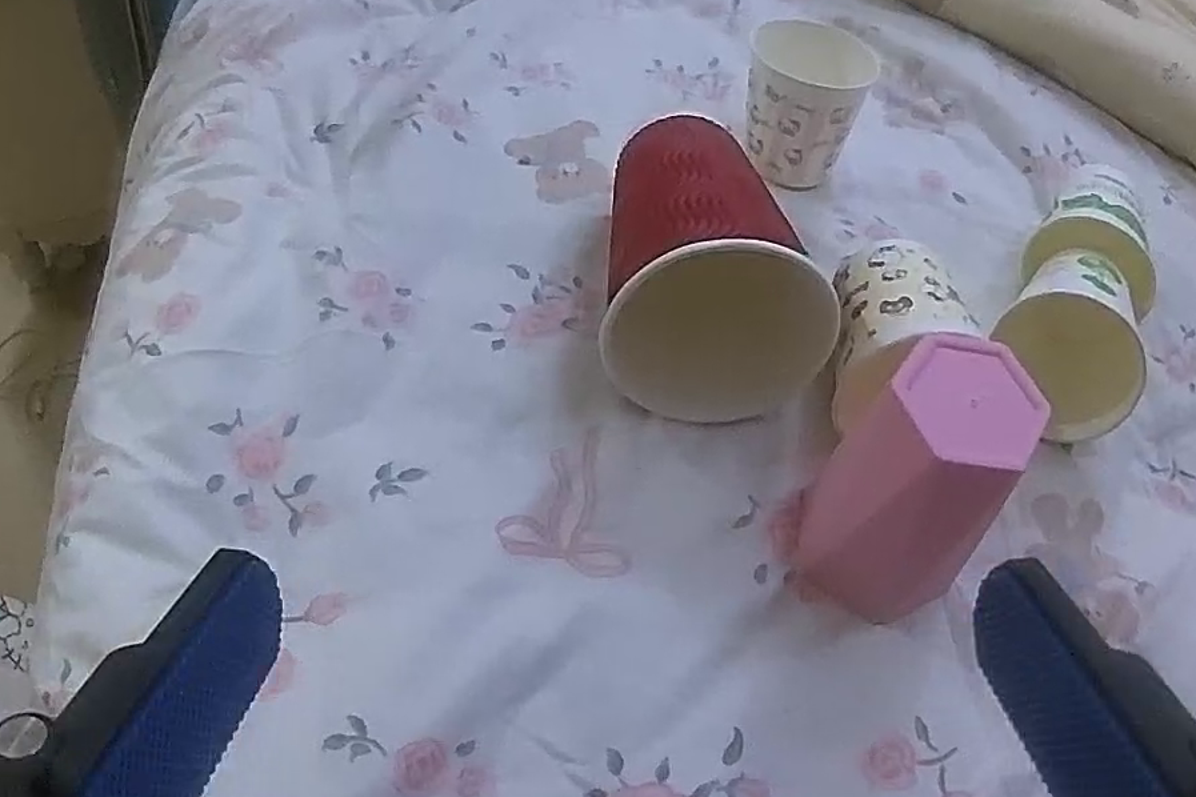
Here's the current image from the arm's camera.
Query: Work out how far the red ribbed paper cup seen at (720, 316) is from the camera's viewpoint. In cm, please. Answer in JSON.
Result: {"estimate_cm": 29.2}
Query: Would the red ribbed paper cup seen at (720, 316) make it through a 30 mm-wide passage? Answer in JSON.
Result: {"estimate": false}
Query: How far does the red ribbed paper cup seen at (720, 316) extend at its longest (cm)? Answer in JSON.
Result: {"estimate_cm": 11.8}
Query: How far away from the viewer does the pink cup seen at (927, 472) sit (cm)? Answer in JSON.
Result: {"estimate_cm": 21.6}
